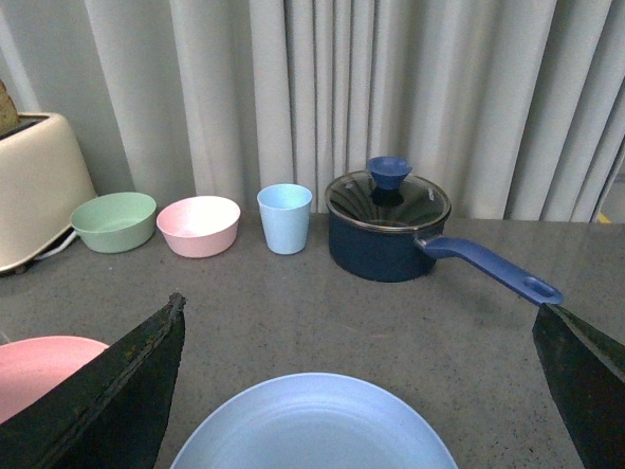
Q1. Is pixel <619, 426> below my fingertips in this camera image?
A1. yes

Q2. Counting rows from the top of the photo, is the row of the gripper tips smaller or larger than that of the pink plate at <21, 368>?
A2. smaller

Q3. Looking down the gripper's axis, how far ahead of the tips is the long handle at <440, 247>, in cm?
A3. approx. 31.9 cm

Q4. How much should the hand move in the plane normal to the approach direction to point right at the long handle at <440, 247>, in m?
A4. right 0.124 m, down 0.194 m

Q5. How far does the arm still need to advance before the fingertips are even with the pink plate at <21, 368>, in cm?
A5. approx. 19.5 cm

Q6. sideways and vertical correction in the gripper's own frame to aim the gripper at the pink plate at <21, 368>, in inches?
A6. left 11.6 in, down 9.9 in

